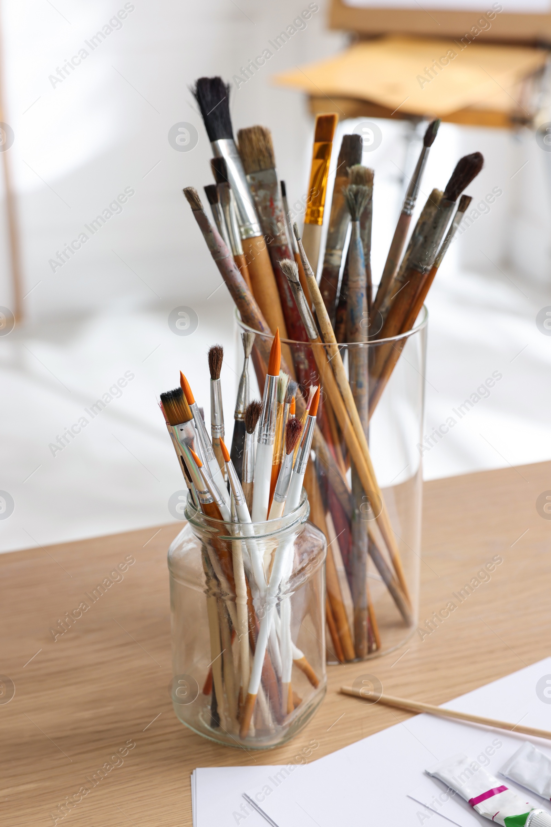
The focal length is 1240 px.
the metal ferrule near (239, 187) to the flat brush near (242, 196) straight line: 5 mm
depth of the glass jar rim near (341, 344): 649 mm
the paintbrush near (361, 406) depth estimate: 675 mm
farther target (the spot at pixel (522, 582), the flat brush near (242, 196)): the spot at pixel (522, 582)
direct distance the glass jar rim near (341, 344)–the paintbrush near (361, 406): 43 mm
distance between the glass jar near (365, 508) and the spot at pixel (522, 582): 144 mm
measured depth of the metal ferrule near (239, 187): 663 mm
